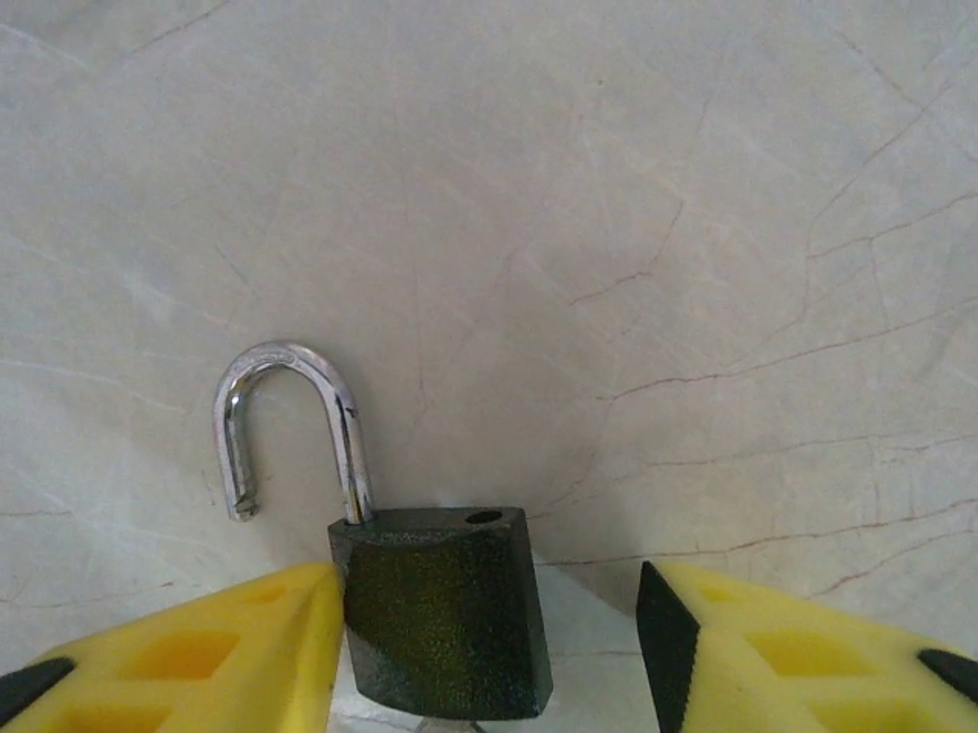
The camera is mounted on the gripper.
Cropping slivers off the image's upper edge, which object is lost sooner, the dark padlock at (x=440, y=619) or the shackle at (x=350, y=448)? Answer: The shackle.
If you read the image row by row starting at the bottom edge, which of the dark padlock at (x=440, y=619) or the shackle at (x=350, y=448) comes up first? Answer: The dark padlock.
